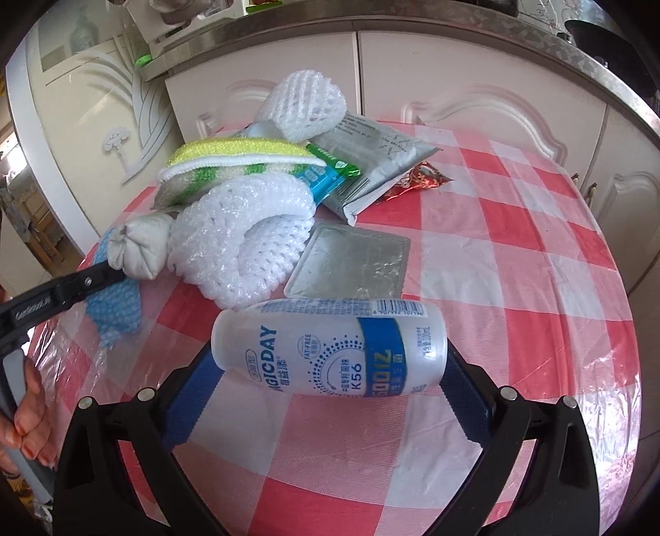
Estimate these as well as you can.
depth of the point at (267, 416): 3.8in
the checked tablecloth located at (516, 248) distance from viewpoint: 5.5in
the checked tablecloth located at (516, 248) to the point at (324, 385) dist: 6.2in
